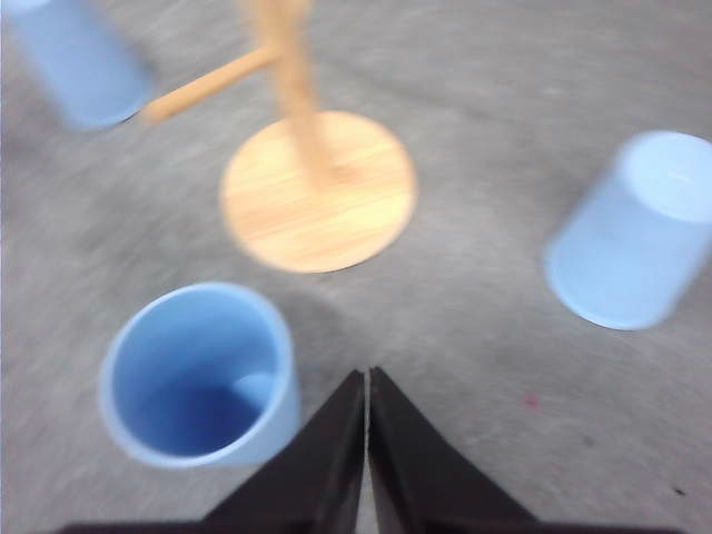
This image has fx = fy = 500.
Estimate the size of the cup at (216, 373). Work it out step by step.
True span ≈ 8.4 cm
Opposite edges: (100, 380), (293, 369)
Span in pixels = sqrt((293 - 100)^2 + (380 - 369)^2) = 193 px
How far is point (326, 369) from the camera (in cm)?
33.0
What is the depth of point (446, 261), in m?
0.362
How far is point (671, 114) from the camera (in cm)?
41.4
